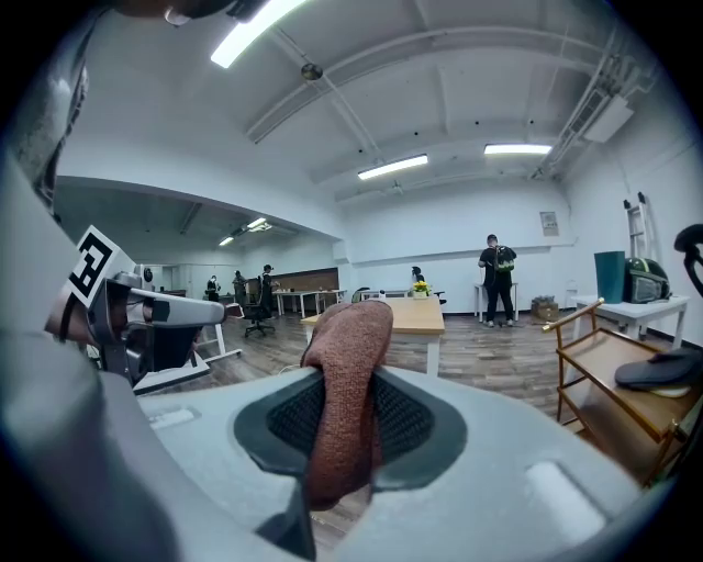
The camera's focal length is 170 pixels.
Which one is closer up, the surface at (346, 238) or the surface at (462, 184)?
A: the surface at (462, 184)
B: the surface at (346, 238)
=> A
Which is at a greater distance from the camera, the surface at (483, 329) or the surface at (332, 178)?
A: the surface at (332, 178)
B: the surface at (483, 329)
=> A
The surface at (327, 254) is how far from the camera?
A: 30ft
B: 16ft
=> B
